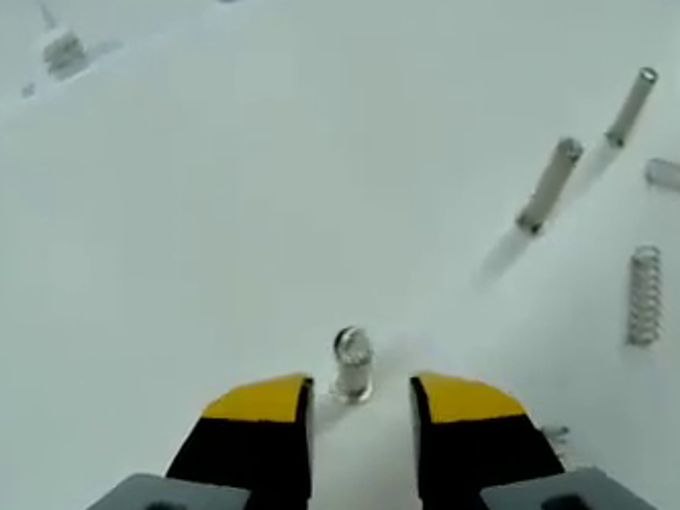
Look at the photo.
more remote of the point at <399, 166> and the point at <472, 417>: point at <399, 166>
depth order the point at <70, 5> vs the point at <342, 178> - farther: point at <70, 5>
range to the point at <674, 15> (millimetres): 355
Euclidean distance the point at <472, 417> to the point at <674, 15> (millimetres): 568
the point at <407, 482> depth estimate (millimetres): 153
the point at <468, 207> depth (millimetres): 217
